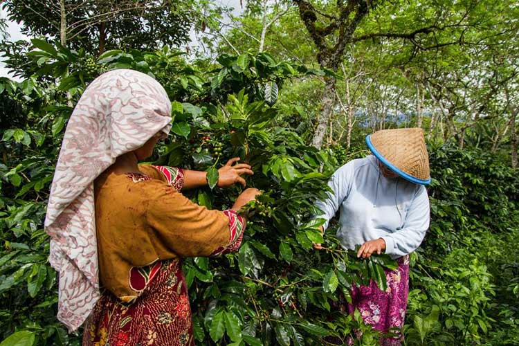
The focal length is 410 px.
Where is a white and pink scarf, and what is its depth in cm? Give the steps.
Location: (84, 161)
Endpoints: (57, 317), (128, 70)
Size in pixels = √((128 - 57)² + (317 - 70)²) = 257 px
Physical size ≈ 71.5 cm
Depth = focal length · physical size / size in pixels = 410 · 71.5 / 257 = 114.1 cm
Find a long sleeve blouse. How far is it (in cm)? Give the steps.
Location: (153, 227)
Endpoints: (97, 232), (241, 217)
Size in pixels = √((241 - 97)² + (232 - 217)²) = 145 px
Physical size ≈ 42.4 cm
Depth = focal length · physical size / size in pixels = 410 · 42.4 / 145 = 119.9 cm
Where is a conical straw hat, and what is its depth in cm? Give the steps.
Location: (402, 153)
Endpoints: (375, 132), (430, 174)
Size in pixels = √((430 - 375)² + (174 - 132)²) = 69 px
Physical size ≈ 31.0 cm
Depth = focal length · physical size / size in pixels = 410 · 31.0 / 69 = 184.2 cm
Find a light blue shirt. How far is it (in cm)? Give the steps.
Location: (377, 207)
Endpoints: (329, 184), (424, 231)
Size in pixels = √((424 - 329)² + (231 - 184)²) = 106 px
Physical size ≈ 50.9 cm
Depth = focal length · physical size / size in pixels = 410 · 50.9 / 106 = 196.9 cm
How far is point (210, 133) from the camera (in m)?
1.690
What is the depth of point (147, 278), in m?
1.254
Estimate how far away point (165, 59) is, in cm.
177.4
